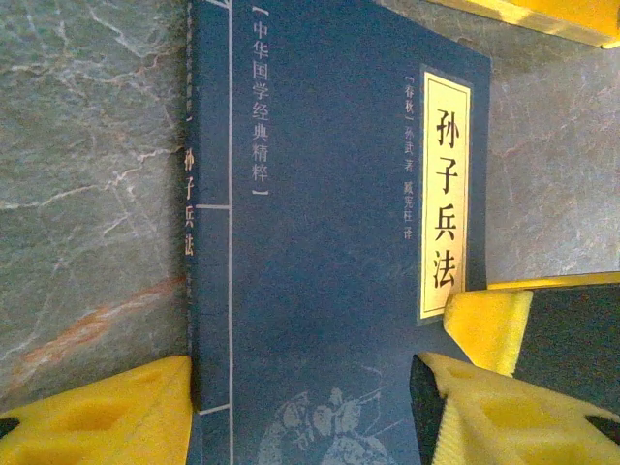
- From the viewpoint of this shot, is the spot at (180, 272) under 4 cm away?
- Nope
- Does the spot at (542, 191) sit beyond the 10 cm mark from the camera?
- Yep
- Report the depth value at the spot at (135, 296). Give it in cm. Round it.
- Measured from the camera, the spot at (135, 296) is 9 cm away.
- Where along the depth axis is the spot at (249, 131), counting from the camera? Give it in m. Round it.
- The depth of the spot at (249, 131) is 0.10 m.
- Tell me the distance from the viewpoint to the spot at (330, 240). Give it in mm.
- The spot at (330, 240) appears at a camera distance of 114 mm.
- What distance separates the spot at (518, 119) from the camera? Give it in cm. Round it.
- From where the picture was taken, the spot at (518, 119) is about 20 cm away.
